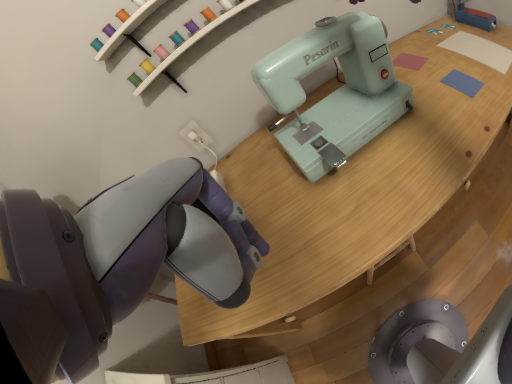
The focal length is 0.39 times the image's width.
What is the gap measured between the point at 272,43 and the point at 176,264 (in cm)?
71.6

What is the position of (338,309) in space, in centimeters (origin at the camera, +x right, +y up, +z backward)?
(44.8, -63.8, -88.5)

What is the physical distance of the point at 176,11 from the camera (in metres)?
0.39

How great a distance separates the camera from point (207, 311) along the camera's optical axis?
0.43m

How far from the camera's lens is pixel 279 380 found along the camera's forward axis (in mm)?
659

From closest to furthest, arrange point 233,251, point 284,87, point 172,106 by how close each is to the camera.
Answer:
point 233,251, point 284,87, point 172,106

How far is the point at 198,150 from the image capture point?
73.2 cm

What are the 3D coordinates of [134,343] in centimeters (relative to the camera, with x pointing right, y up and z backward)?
(-64.6, -80.6, -69.7)

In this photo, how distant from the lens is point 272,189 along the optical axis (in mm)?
537

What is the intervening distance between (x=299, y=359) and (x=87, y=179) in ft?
4.59

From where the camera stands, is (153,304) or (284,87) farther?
(153,304)

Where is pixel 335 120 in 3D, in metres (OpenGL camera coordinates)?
(0.195, 0.175, -0.440)

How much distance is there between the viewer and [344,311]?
86.0 cm

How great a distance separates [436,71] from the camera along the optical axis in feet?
1.26

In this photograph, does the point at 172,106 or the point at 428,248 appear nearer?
the point at 172,106

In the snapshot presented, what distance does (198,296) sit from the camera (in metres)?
0.48

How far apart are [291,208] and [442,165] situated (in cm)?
37.4

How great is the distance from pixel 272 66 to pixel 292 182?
0.29 m

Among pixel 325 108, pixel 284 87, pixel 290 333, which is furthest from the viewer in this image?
pixel 290 333

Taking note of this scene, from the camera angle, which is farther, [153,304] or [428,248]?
[153,304]

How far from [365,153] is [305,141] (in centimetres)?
15.2

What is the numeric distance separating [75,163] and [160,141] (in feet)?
1.33

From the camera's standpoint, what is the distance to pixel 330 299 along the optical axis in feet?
3.09
